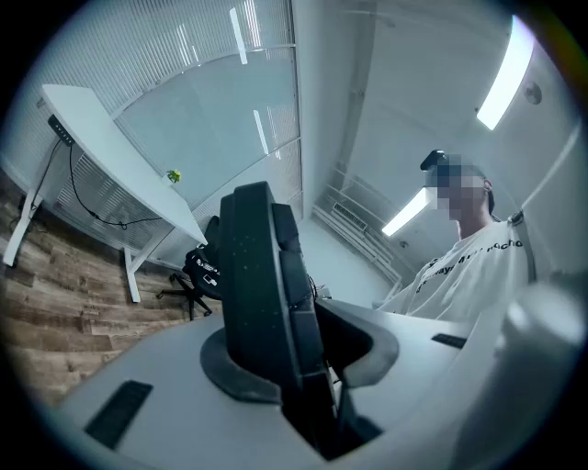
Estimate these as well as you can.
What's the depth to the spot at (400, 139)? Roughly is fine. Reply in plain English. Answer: It's 1.4 metres away.
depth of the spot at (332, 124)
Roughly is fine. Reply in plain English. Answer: 1.6 metres or so.
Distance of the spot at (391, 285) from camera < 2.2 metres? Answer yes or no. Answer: No
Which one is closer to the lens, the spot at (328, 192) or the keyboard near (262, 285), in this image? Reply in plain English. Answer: Looks like the keyboard near (262, 285).
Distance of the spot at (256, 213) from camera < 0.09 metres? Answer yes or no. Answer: Yes
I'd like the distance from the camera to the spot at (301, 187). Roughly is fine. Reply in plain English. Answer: Approximately 2.4 metres.
